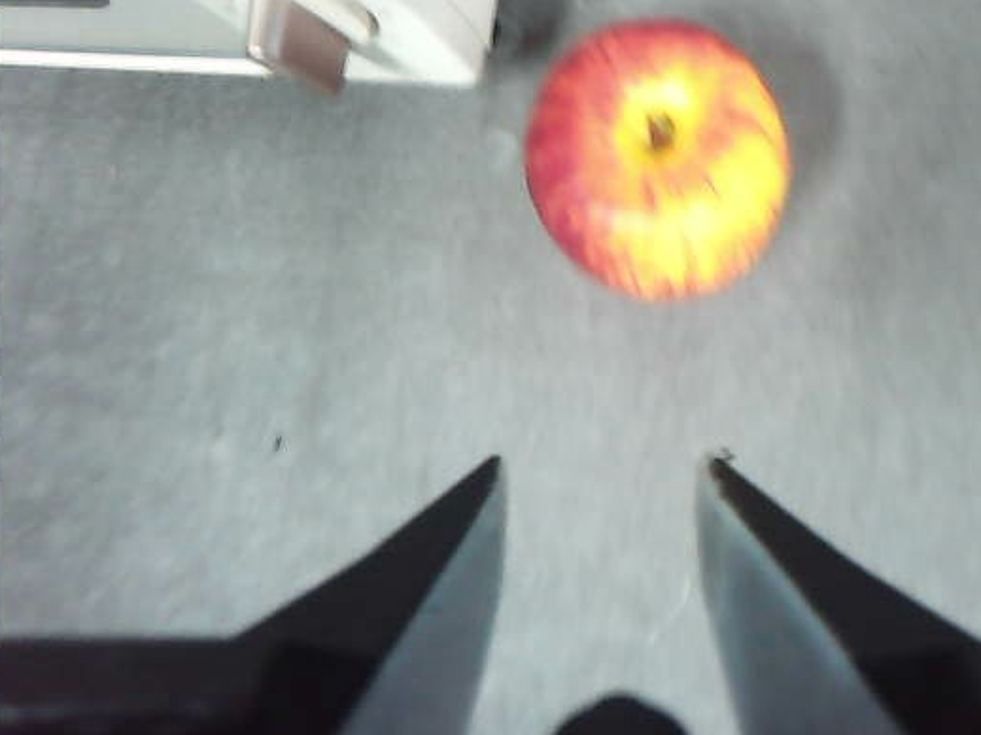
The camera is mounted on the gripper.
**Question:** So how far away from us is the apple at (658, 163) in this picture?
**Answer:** roughly 22.4 cm

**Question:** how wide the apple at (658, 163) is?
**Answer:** roughly 7.0 cm

